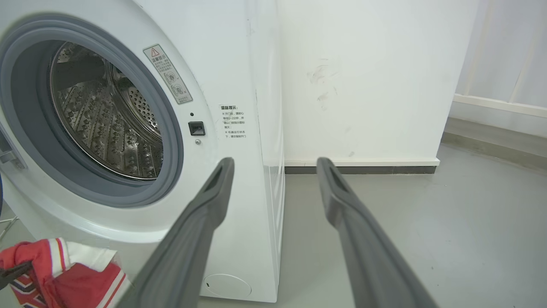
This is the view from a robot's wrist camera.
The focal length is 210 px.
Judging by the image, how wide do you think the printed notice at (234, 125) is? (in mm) 31 mm
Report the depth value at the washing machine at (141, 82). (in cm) 29.0 cm
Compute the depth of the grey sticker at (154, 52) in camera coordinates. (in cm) 27.2 cm
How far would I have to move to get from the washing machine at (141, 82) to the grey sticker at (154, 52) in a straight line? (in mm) 47 mm
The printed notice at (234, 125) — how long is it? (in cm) 4.6 cm
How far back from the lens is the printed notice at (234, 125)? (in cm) 28.9 cm
